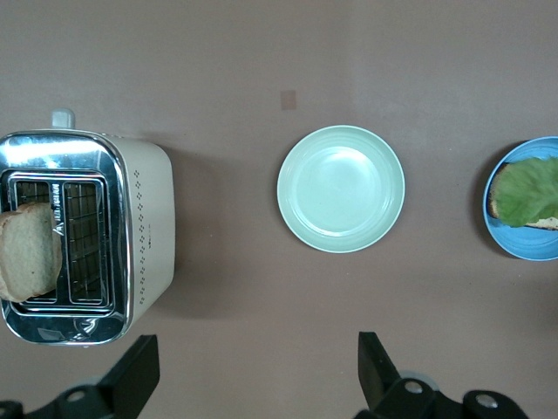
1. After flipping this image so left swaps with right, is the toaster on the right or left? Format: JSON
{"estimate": "right"}
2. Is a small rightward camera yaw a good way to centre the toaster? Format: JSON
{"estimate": "no"}
